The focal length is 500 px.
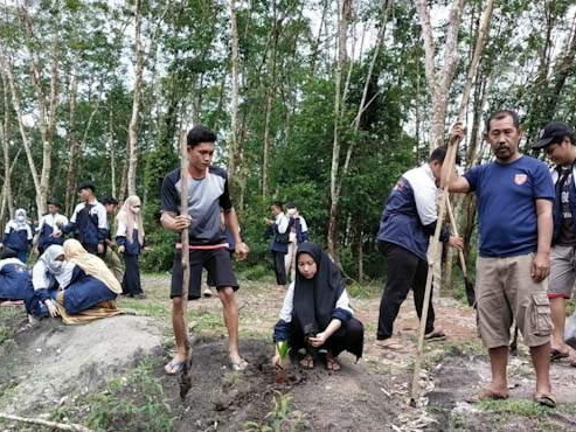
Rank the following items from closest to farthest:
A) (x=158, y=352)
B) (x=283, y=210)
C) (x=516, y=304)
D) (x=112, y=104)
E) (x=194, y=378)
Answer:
(x=516, y=304) < (x=194, y=378) < (x=158, y=352) < (x=283, y=210) < (x=112, y=104)

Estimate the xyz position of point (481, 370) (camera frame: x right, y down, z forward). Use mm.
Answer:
(1591, 1270, 4092)

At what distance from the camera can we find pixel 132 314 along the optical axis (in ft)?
19.6

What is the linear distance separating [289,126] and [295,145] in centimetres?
300

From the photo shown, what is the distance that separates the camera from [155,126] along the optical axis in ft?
72.3

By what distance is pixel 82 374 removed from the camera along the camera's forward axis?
4.53m

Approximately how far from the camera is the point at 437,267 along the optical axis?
695 centimetres

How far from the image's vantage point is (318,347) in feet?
12.6

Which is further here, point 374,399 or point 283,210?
point 283,210

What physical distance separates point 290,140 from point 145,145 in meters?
12.9

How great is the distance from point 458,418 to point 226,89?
17949 mm

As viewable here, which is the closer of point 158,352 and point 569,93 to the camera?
point 158,352

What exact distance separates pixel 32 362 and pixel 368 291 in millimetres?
7457

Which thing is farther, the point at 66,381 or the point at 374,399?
the point at 66,381

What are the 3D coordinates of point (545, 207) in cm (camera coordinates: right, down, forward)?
(156, -5, 303)

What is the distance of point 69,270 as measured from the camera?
5.77m

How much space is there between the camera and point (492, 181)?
3225 mm

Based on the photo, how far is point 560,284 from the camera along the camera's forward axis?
4.04 meters

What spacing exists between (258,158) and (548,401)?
18.0m

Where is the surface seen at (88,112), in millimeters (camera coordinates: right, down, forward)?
(-8837, -4574, 21824)

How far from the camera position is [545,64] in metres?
14.9

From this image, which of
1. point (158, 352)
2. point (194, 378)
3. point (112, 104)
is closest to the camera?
point (194, 378)

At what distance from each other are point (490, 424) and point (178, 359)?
2328 mm
